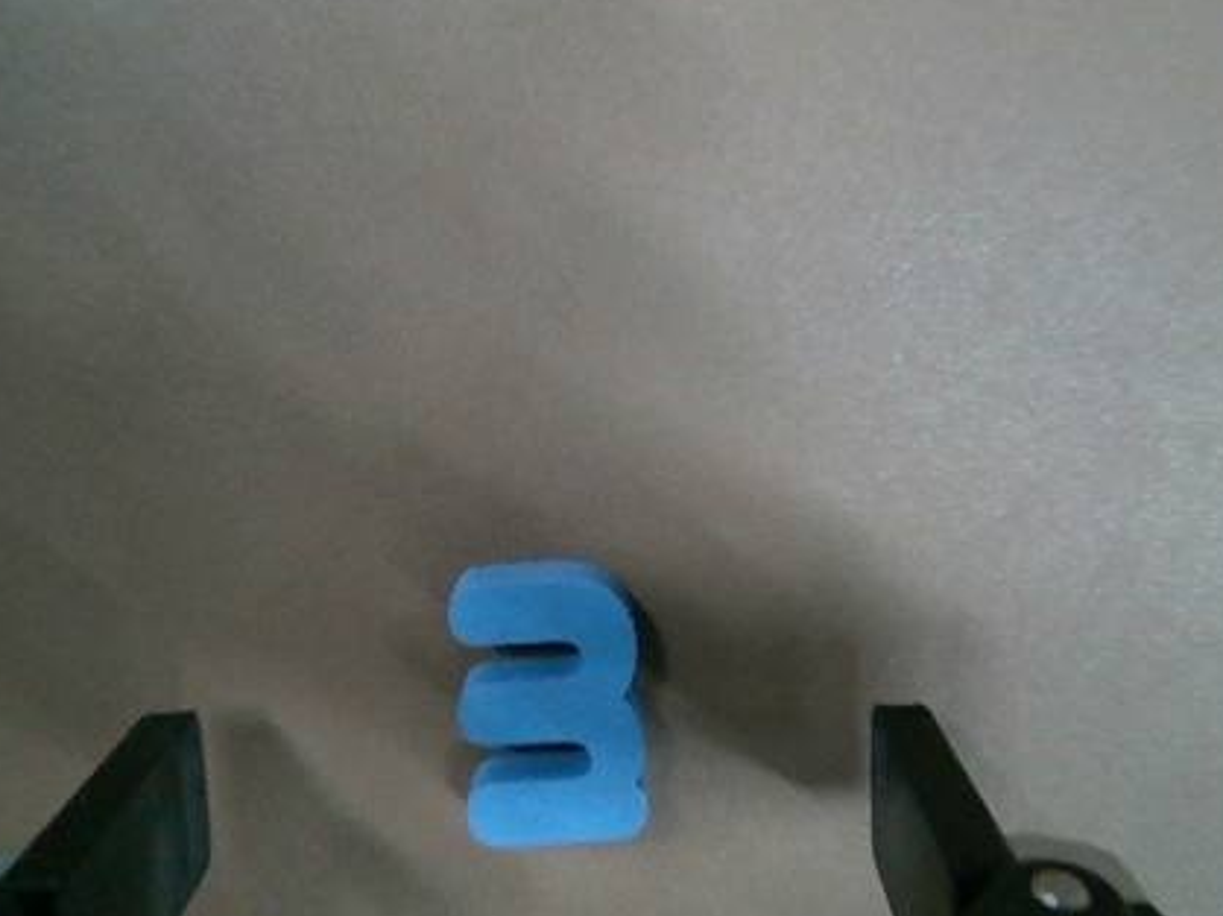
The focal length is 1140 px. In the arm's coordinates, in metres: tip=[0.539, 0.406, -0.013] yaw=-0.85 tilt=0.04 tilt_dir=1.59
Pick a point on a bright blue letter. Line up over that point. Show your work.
Bright blue letter: at (545, 703)
Where the gripper would land: (540, 724)
Gap right in the image ≈ 0.003 m
Gap up in the image ≈ 0.011 m
Image right, in the arm's axes = (cos(yaw), sin(yaw)) = (cos(-0.85), sin(-0.85)) = (0.660, -0.751)
Image up, in the arm's axes = (-sin(yaw), cos(yaw)) = (0.751, 0.660)
Move = gap right × image right + gap up × image up = 0.003 × (0.660, -0.751) + 0.011 × (0.751, 0.660) = (0.010, 0.005) m
New position = tip + move = (0.539, 0.406) + (0.010, 0.005) = (0.549, 0.411) m
Length of the move = √(0.010² + 0.005²) = 0.011 m
Lined up before moving (within 0.02 m)? 0.011 < 0.02, so yes
